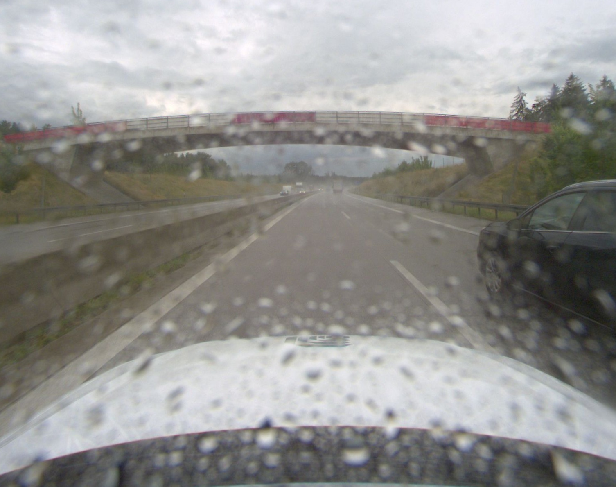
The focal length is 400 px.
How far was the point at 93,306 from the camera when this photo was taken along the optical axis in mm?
5289

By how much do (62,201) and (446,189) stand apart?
120 ft

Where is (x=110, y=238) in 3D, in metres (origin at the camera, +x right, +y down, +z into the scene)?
(-3.16, -0.10, 6.46)

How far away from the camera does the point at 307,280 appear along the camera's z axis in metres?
6.68

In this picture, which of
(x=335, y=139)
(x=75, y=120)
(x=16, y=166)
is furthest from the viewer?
(x=75, y=120)

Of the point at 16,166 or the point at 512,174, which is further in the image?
the point at 512,174

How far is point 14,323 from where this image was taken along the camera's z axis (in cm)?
435

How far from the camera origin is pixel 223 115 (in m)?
35.8

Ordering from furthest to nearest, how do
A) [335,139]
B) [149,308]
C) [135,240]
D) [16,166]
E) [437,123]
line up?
[335,139]
[437,123]
[16,166]
[135,240]
[149,308]

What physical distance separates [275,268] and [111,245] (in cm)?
284

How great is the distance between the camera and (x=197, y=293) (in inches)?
236

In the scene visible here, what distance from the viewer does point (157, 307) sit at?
5364 millimetres

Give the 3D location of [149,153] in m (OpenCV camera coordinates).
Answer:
(-15.74, -8.85, 38.74)

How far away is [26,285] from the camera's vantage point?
15.3ft

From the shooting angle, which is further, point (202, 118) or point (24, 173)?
point (202, 118)

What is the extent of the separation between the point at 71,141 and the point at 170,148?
29.0ft

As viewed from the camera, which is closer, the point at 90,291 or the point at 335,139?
the point at 90,291

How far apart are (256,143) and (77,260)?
1374 inches

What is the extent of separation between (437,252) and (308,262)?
311cm

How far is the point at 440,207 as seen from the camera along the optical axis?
2882 cm

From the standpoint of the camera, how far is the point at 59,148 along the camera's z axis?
36.7 m

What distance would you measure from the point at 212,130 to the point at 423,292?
33.3m

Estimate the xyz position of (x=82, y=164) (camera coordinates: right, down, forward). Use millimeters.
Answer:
(-22207, -7753, 38539)
